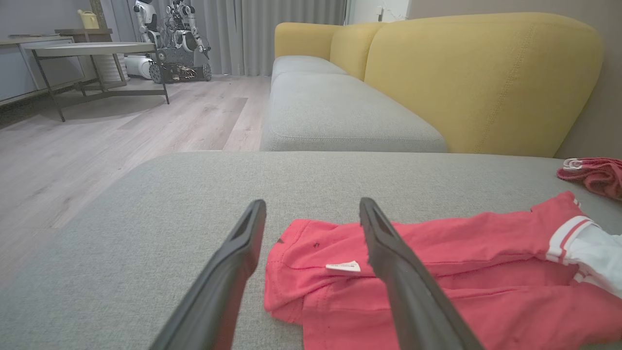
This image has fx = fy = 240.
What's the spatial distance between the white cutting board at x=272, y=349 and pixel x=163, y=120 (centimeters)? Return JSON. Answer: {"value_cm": null}
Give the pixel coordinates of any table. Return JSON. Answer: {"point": [93, 49]}
